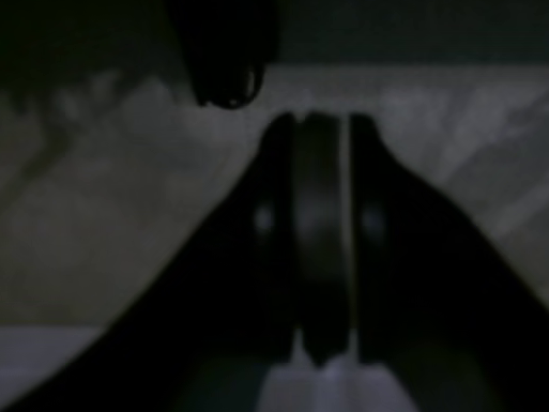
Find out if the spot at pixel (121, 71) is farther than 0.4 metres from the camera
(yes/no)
Yes.

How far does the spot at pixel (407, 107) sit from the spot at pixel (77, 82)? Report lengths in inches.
Around 17.2 inches.

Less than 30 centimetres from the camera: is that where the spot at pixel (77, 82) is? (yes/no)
No.

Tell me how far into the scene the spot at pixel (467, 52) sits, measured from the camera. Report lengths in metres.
Around 0.701 metres.

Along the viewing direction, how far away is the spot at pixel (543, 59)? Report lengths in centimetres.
Around 70.0 centimetres.

